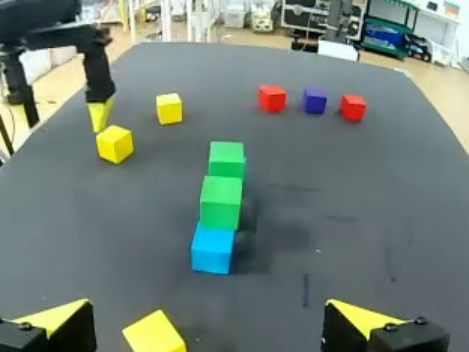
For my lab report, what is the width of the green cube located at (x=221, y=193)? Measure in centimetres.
3.0 centimetres
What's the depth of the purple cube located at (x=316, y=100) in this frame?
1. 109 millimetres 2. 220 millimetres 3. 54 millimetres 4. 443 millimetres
4
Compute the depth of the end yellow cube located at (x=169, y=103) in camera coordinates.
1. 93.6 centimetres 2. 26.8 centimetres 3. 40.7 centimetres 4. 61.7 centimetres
3
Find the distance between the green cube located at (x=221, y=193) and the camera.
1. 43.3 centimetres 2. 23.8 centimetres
2
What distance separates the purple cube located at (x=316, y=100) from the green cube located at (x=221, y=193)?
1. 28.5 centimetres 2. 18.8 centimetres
1
